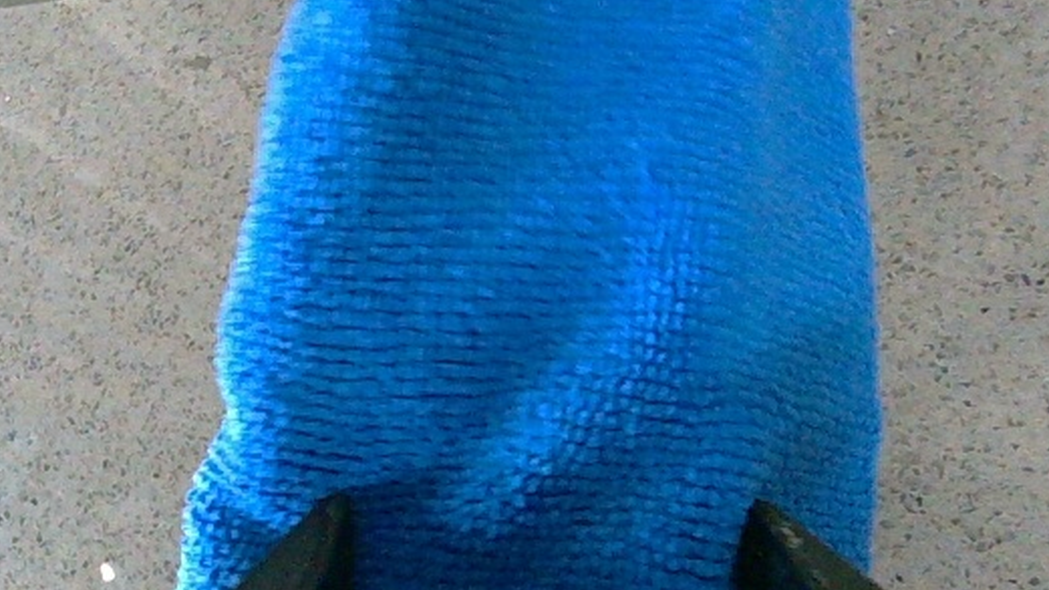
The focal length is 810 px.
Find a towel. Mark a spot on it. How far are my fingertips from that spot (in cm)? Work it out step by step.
Where the fingertips would meet: pixel (533, 532), depth ≈ 10.2 cm
Towel: pixel (554, 270), depth ≈ 10.1 cm
Ahead = object depth - fingertip depth = 10.1 - 10.2 = -0.1 cm
Right of the fingertips ≈ 0.3 cm
Down from the fingertips ≈ -3.3 cm
Total distance = sqrt(ahead^2 + right^2 + down^2) = sqrt((-0.1)^2 + 0.3^2 + (-3.3)^2) = 3.3 cm
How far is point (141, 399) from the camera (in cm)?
29.5
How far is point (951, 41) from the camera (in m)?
0.243
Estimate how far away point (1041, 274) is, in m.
0.218
